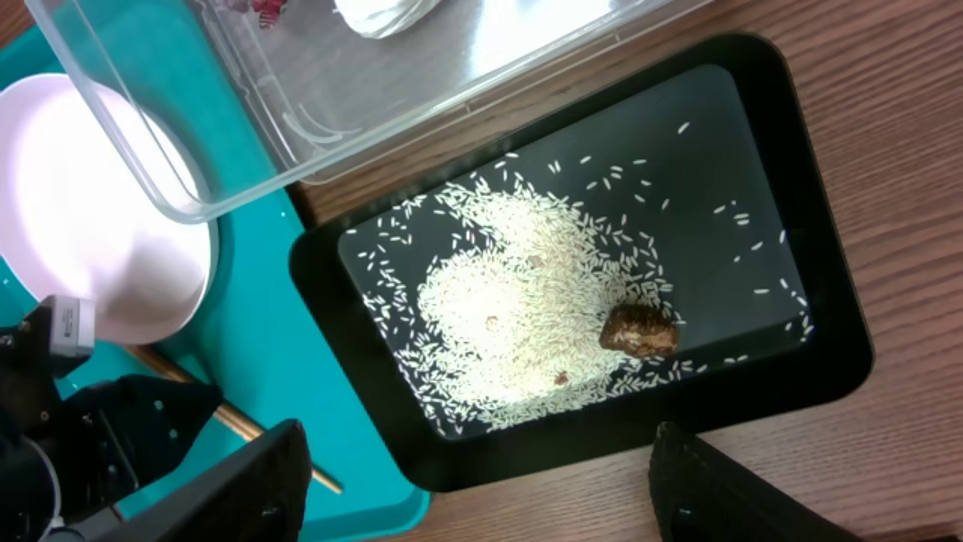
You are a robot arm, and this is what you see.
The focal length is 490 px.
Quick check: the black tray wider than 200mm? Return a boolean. True
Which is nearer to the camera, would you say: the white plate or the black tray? black tray
